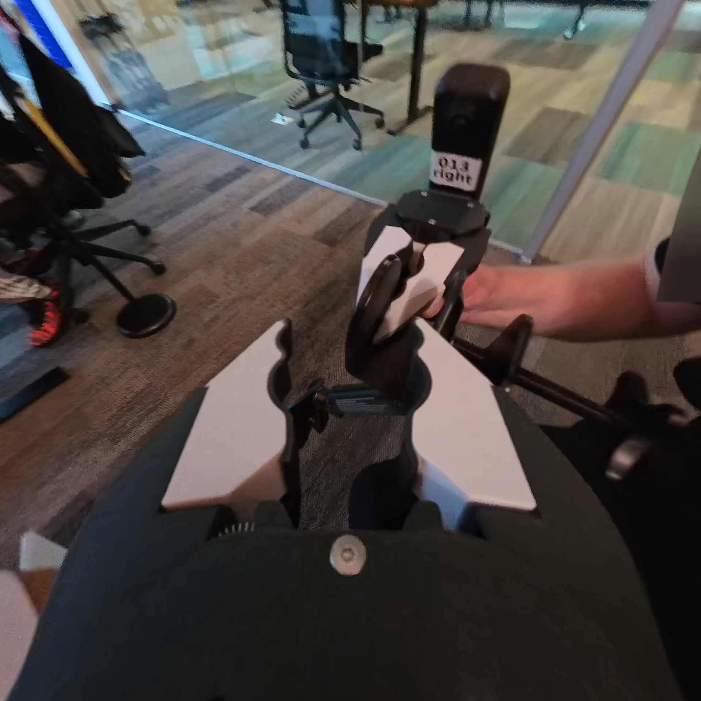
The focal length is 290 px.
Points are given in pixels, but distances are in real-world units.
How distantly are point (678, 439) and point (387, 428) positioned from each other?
81.9 cm

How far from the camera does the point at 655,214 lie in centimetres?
151.3

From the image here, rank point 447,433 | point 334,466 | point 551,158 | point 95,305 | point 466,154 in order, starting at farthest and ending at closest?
point 551,158, point 95,305, point 334,466, point 466,154, point 447,433

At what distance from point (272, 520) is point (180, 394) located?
3.963 feet

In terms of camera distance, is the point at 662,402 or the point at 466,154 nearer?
the point at 466,154

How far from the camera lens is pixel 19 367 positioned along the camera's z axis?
1.195 meters

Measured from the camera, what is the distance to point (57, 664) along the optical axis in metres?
0.041

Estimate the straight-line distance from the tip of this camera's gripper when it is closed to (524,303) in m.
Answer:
0.251

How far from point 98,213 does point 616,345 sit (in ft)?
9.092

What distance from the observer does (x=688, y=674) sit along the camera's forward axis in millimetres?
208

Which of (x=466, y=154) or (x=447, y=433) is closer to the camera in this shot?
(x=447, y=433)

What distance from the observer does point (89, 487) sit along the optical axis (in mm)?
923

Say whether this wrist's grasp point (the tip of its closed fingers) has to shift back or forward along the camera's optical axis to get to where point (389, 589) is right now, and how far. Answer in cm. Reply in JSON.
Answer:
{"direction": "back", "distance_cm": 10.7}

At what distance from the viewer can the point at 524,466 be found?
0.221 feet

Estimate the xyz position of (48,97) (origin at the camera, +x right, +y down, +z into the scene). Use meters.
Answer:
(-1.038, -0.867, 1.009)

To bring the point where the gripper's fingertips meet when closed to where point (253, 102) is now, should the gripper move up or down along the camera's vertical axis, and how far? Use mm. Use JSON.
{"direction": "up", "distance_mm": 2292}

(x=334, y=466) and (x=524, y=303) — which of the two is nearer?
(x=524, y=303)

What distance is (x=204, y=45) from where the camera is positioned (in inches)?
130.24

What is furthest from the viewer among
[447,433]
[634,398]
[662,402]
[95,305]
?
[95,305]

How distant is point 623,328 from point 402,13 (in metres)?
6.163

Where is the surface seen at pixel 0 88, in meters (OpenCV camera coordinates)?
(-1.027, -0.769, 0.864)

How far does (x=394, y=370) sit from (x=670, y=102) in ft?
12.106

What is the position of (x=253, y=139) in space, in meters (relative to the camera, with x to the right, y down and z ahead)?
(-0.755, -1.637, 2.283)

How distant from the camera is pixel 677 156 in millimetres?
1818

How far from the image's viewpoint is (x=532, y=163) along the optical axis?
6.194ft

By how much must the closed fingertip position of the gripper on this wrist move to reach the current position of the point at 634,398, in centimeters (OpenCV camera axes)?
(25.8, 5.9, 11.6)

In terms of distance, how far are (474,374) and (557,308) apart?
29.0 cm
